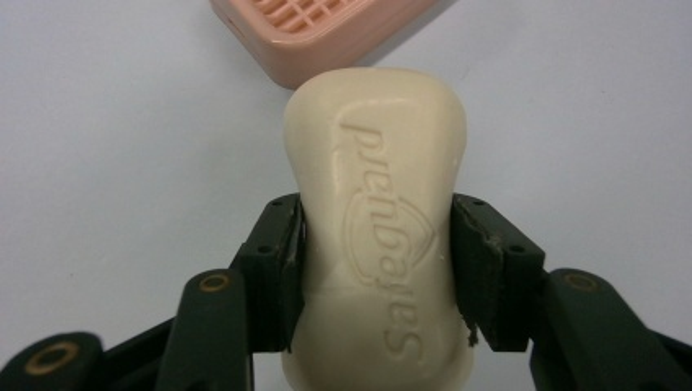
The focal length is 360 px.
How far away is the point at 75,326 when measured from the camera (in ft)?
0.508

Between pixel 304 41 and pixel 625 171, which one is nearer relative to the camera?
pixel 304 41

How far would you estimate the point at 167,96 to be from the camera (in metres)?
0.175

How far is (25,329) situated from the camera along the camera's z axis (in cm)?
15.5

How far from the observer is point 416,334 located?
3.17 inches

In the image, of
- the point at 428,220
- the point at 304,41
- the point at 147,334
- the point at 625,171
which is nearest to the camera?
the point at 147,334

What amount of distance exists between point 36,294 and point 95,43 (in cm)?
12.5

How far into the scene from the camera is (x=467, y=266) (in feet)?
0.273

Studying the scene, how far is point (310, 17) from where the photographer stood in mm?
154

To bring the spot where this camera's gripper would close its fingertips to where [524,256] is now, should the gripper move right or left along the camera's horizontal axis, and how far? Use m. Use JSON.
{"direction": "right", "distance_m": 0.025}

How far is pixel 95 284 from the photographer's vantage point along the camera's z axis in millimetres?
159

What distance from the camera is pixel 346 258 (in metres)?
0.083

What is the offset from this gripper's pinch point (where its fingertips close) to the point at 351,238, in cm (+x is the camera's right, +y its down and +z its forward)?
(-0.8, 0.3, -3.0)

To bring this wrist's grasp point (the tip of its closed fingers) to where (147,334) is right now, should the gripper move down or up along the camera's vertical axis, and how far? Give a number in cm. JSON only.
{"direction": "down", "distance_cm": 1.8}

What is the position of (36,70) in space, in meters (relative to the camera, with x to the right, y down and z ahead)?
(-0.156, -0.063, 0.177)

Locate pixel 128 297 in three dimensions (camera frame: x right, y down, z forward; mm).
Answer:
(-98, 46, 158)

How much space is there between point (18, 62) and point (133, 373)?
200 mm

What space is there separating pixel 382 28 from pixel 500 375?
6.59 inches

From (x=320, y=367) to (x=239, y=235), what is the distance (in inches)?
3.70

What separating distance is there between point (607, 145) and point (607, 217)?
35 mm

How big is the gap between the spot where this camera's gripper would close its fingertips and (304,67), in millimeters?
84

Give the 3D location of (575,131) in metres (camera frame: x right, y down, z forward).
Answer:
(0.112, -0.032, 0.172)

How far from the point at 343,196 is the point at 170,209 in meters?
0.114

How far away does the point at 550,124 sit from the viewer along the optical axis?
0.565 feet

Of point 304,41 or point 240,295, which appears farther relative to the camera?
point 304,41

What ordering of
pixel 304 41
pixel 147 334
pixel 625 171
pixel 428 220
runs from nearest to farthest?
1. pixel 147 334
2. pixel 428 220
3. pixel 304 41
4. pixel 625 171

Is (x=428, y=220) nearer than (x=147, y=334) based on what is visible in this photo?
No
